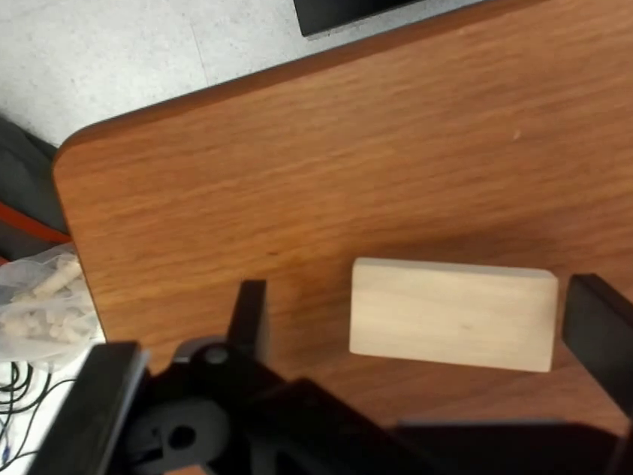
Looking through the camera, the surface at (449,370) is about 7.4 in away.
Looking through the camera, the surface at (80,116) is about 39.6 in away.
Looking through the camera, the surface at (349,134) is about 7.1 in away.
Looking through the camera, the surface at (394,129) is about 6.9 in away.
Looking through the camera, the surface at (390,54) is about 6.8 in away.
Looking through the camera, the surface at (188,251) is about 7.8 in away.
